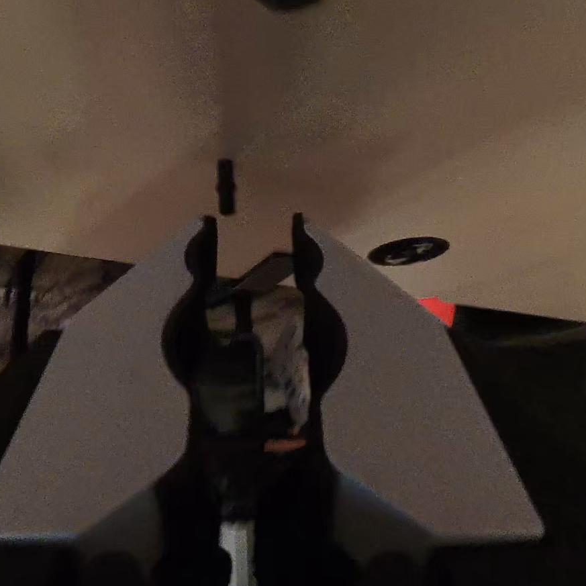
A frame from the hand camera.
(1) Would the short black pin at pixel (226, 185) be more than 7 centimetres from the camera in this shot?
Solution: Yes.
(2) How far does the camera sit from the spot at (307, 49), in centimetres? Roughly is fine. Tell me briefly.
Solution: Looks like 11 centimetres.
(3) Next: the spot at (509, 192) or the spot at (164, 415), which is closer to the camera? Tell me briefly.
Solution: Looks like the spot at (164, 415).
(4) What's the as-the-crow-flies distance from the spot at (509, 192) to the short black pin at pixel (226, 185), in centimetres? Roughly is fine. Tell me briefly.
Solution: About 10 centimetres, straight-line.
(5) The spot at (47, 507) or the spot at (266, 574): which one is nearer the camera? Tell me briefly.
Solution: The spot at (47, 507) is nearer.
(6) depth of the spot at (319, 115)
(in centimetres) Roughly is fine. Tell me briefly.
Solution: It's roughly 14 centimetres from the lens.
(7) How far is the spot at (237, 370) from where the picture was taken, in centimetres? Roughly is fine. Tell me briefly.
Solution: The depth is 227 centimetres.
